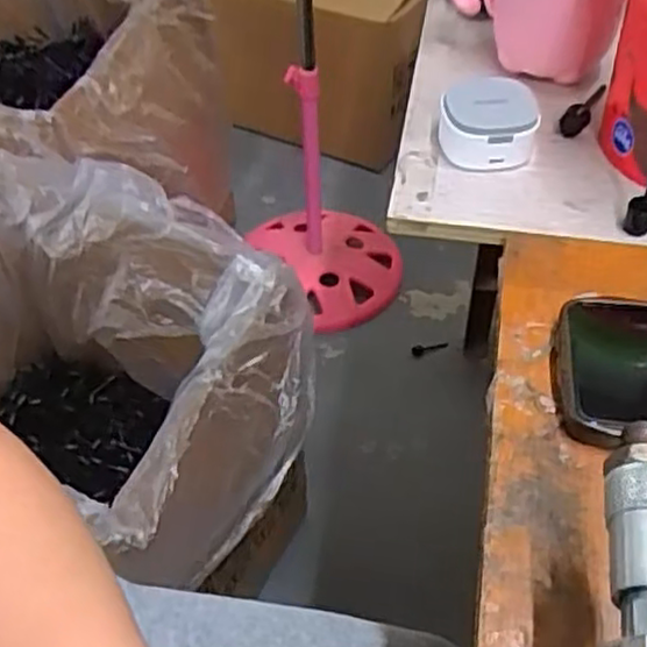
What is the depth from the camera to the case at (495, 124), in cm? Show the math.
Opposite edges: (436, 124), (539, 124)
Real size parallel to the image plane ≈ 5.9 cm
Size in pixels = 539 - 436 = 103 px
Focal length ≈ 800 px
Distance = focal length × real size / size in pixels = 800 × 5.9 / 103 = 45.8 cm
